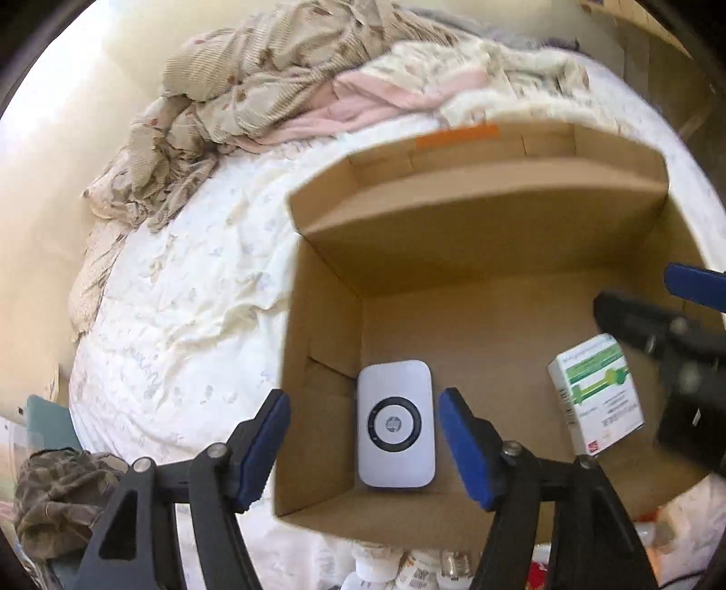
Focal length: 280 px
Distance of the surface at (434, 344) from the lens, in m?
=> 0.229 metres
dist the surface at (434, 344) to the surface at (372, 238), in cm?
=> 10.3 centimetres
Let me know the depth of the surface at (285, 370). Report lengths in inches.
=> 6.0 inches
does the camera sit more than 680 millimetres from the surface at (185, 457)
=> No
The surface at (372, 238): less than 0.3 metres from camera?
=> Yes
